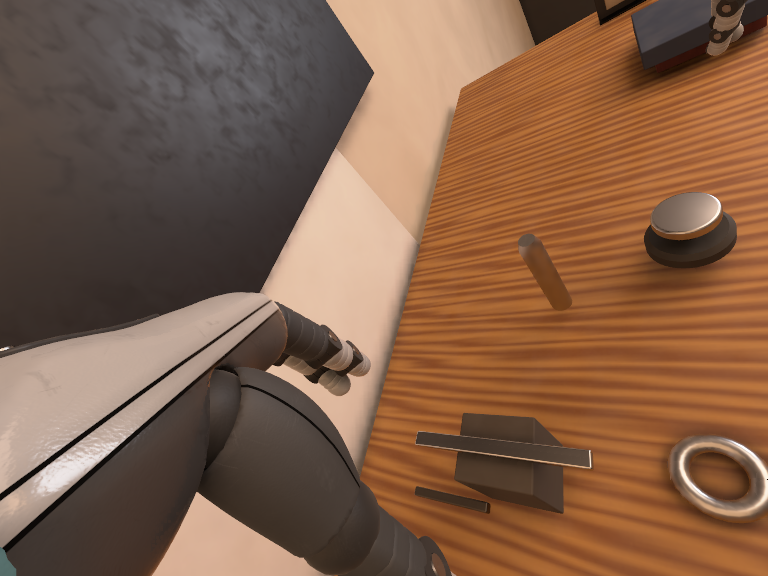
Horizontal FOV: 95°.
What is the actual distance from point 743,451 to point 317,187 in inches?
26.01

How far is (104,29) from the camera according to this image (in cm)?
41.8

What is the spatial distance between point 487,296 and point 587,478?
1.042 ft

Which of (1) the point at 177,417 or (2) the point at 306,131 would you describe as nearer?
(1) the point at 177,417

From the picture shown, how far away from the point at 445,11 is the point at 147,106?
1379 millimetres

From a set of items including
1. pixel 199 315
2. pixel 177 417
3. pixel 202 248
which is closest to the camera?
pixel 177 417

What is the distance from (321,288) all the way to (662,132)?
65.5 centimetres

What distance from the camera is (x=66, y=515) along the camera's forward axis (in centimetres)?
4.4

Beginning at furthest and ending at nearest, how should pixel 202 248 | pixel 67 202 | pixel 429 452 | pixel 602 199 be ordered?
pixel 602 199 → pixel 429 452 → pixel 202 248 → pixel 67 202

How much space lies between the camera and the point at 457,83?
1357 mm

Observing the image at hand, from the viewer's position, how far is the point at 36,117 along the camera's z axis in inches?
14.10

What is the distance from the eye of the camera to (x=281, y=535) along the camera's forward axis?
8.0 cm

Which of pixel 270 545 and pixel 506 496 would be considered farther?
pixel 270 545

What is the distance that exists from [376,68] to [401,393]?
827mm

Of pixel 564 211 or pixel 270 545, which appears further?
pixel 564 211

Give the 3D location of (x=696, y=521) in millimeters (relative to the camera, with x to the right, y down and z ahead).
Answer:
(300, 224, 339)

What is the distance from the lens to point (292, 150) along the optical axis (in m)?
0.612

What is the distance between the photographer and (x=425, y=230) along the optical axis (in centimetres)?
88.4

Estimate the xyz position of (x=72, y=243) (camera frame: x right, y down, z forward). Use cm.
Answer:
(-32.1, -4.6, 36.4)

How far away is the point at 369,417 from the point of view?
0.665 m

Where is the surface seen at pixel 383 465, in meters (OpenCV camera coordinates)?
(-0.001, 0.292, 0.581)

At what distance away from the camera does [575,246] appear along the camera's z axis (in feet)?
1.947

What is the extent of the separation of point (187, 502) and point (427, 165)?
3.587 ft
